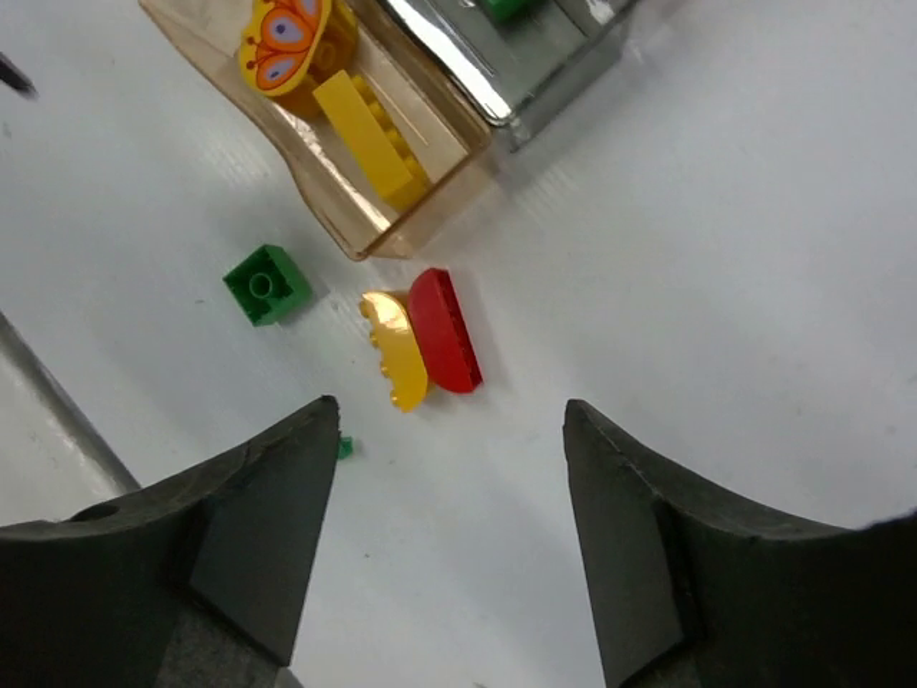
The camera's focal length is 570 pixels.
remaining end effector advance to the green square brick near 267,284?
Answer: The green square brick near 267,284 is 13.8 cm ahead.
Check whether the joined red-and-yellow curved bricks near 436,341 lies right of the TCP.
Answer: no
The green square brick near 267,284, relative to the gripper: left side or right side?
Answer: Easy: left.
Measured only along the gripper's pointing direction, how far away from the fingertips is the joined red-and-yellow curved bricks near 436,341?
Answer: That'd be 9.4 cm.
